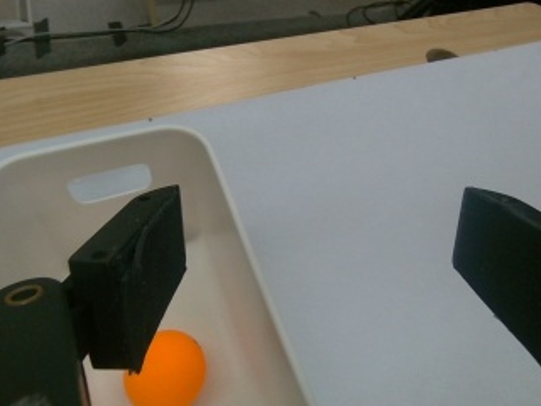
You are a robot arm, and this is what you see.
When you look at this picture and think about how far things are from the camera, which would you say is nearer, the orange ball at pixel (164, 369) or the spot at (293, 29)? The orange ball at pixel (164, 369) is closer.
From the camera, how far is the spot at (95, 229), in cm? Estimated at 21.6 cm.
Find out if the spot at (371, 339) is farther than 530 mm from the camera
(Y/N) N.
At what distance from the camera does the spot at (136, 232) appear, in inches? It's roughly 3.0 in from the lens.
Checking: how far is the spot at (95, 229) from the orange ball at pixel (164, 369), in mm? Around 89 mm, point to point.
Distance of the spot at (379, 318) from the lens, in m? It's roughly 0.242 m from the lens.
